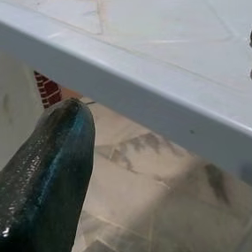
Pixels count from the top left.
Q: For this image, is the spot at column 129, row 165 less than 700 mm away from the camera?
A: no
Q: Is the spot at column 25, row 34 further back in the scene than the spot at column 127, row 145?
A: no
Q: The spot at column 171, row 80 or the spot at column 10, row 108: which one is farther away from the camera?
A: the spot at column 10, row 108
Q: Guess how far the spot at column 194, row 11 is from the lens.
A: about 332 mm
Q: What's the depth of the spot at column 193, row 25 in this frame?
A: about 310 mm
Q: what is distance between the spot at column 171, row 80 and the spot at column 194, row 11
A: about 119 mm
